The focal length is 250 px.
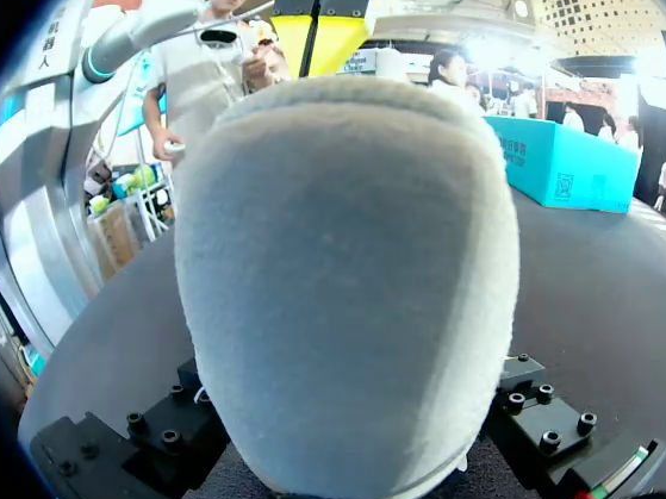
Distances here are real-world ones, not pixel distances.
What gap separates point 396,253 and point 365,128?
0.020 m

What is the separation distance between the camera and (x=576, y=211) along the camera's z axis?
26.8 cm

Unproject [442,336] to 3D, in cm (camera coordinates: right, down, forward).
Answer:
(1.8, 1.4, 3.6)

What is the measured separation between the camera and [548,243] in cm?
20.4

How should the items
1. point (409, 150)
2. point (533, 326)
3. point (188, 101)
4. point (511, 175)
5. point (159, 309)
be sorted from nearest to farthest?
point (409, 150) → point (533, 326) → point (159, 309) → point (511, 175) → point (188, 101)

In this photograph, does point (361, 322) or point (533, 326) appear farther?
point (533, 326)

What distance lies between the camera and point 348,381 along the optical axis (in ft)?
0.121

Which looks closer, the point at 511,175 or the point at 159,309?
the point at 159,309

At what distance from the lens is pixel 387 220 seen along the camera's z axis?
0.035 m

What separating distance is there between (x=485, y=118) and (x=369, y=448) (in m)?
0.653

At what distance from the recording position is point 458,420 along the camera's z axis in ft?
0.128

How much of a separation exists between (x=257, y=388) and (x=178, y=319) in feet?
0.592

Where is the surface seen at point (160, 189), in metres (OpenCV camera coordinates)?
(-1.423, -0.483, 1.654)

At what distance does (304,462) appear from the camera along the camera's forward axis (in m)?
0.039

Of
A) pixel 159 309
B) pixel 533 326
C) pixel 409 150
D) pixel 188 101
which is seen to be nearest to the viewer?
pixel 409 150

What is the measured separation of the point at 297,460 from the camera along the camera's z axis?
3.9cm

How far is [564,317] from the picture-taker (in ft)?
0.389

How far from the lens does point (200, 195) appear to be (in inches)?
1.59

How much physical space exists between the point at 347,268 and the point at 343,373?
0.017 metres

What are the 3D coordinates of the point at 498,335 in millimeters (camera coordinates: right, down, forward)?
(33, 17, 40)

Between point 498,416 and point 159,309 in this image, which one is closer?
point 498,416

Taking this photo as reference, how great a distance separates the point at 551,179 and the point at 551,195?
2.9cm

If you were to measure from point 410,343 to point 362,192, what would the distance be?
0.080 feet
